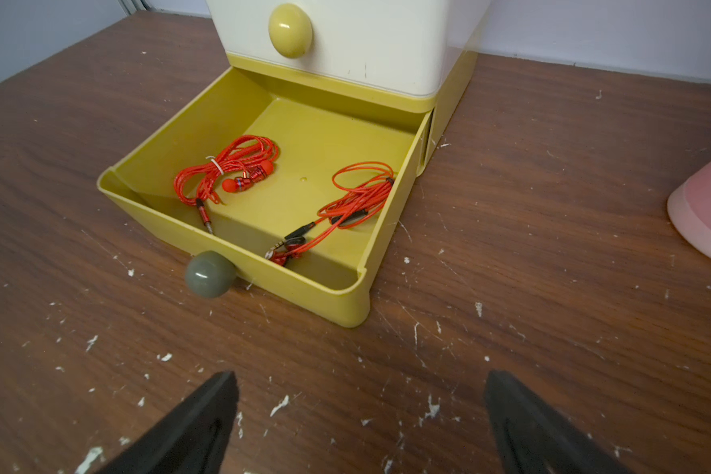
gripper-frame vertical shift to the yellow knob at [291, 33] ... up 0.119 m
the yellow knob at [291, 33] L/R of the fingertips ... left
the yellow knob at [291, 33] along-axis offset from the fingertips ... 0.151 m
